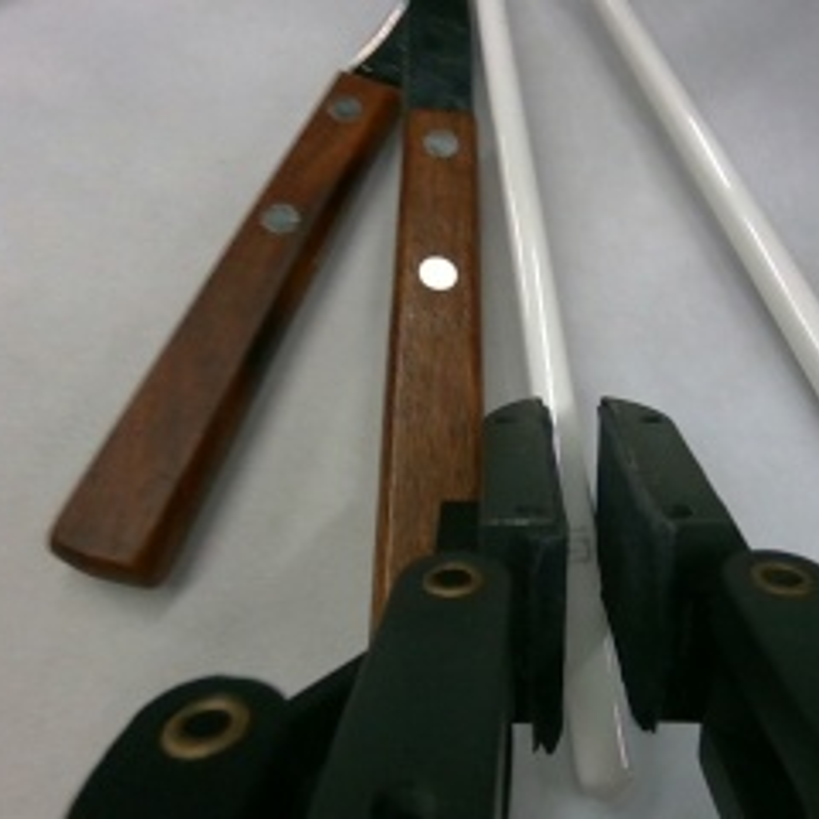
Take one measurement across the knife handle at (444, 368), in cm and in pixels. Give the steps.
Real span ≈ 1.4 cm
Edges: (390, 365), (478, 371)
Span in pixels = √((478 − 390)² + (371 − 365)²) = 88 px
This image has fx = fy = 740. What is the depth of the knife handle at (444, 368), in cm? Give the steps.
Distance from the camera = focal length × real span / span in pixels = 740 × 1.4 / 88 = 11.8 cm
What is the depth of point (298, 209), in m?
0.125
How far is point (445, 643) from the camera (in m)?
0.060
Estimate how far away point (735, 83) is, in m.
0.157
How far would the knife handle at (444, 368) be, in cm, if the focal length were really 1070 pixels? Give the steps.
Distance from the camera = focal length × real span / span in pixels = 1070 × 1.4 / 88 = 17.0 cm
